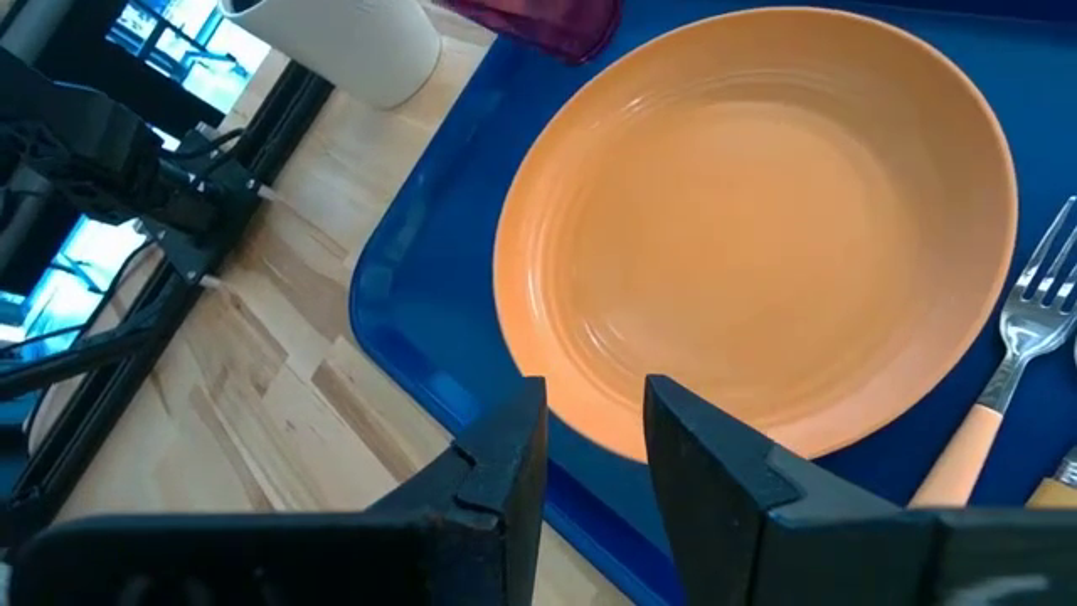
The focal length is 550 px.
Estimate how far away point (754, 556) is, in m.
0.06
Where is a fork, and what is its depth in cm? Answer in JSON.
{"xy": [1037, 325], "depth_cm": 22.4}
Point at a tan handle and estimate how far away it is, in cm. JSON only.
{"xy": [944, 490], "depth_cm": 21.3}
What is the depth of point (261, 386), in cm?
46.7
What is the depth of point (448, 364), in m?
0.38
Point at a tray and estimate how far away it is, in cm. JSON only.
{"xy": [424, 318], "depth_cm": 40.2}
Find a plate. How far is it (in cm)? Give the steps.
Location: (758, 228)
Opposite edges: (496, 239), (1013, 228)
Apparent size = sqrt((1013 - 496)**2 + (239 - 228)**2) = 517 px
Actual size ~ 24.9 cm
Depth = focal length * actual size / apparent size = 550 * 24.9 / 517 = 26.5 cm
